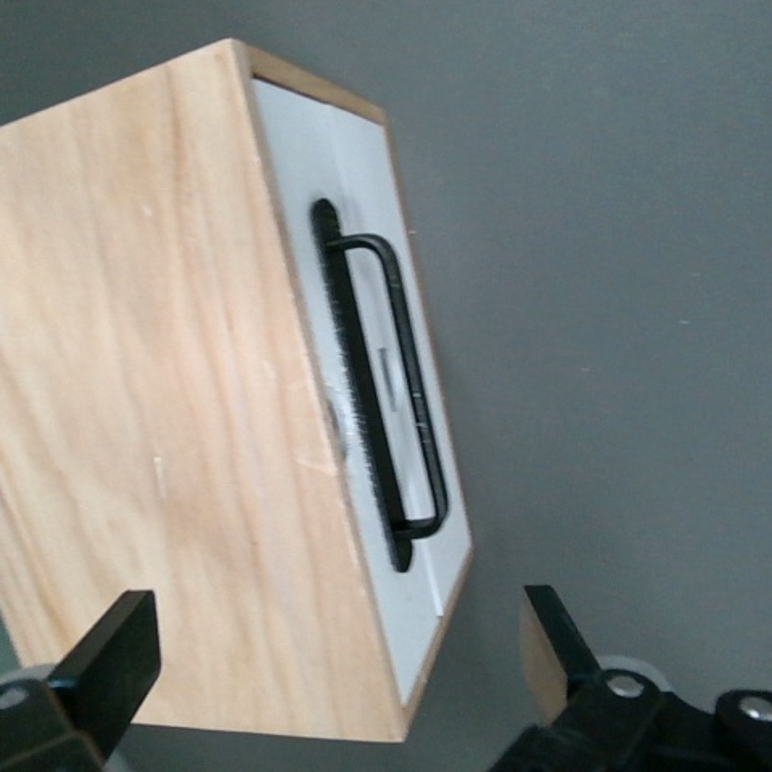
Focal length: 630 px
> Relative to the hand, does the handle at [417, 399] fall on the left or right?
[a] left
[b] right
[b]
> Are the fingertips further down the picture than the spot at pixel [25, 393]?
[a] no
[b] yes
[b]
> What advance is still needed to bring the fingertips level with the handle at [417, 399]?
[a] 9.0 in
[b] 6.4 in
[b]
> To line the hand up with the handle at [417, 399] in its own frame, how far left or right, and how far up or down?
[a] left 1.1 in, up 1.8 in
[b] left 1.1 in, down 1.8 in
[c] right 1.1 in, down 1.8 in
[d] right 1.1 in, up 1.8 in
[d]
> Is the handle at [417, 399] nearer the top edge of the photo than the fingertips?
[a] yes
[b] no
[a]
